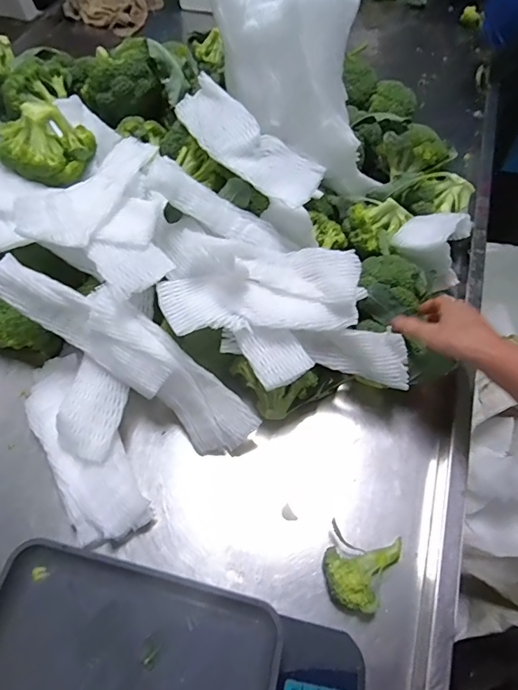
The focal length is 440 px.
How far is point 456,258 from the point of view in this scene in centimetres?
75.5

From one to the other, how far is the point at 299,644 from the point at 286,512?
149mm

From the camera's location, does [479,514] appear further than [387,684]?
Yes

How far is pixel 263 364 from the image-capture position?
50.4cm

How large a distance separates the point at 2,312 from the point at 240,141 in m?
0.377

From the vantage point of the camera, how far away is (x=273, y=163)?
542mm

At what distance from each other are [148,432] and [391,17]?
1.579 metres

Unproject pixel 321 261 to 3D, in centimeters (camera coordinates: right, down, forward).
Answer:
(7.4, -10.0, 52.5)

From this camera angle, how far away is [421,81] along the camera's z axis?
1.071 meters

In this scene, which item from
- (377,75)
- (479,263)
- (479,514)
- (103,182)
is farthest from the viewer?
(377,75)

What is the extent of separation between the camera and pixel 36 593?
0.369m

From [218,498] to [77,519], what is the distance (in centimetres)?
16.3

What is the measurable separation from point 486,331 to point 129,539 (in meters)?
0.458

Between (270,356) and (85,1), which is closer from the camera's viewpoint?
(270,356)

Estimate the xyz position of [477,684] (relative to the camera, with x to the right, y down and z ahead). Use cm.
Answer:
(19.8, 30.9, 40.4)

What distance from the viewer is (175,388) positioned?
0.533m

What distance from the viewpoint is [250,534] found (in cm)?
51.4

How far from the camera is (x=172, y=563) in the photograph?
495 mm

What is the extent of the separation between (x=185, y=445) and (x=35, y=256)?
318 mm

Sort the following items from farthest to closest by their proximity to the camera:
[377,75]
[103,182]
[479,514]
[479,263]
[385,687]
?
[377,75] > [479,514] > [479,263] > [103,182] > [385,687]

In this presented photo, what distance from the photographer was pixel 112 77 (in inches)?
25.51

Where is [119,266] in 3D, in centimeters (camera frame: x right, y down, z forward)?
(-16.3, -9.2, 50.9)

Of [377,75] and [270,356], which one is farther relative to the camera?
[377,75]
